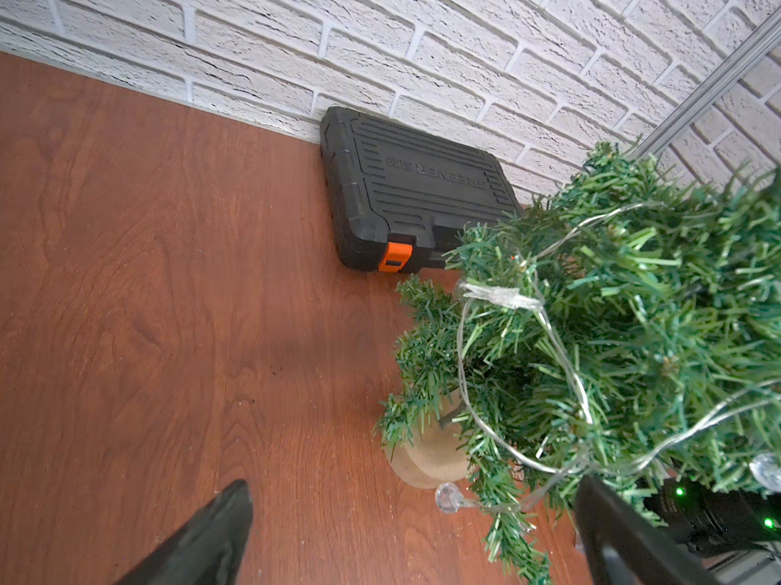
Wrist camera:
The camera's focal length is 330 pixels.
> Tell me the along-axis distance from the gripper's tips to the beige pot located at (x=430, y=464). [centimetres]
15.9 centimetres
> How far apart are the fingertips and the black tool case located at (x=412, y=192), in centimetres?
44.9 centimetres
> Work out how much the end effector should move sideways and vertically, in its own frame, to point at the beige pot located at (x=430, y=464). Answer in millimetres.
right 14 millimetres, down 192 millimetres
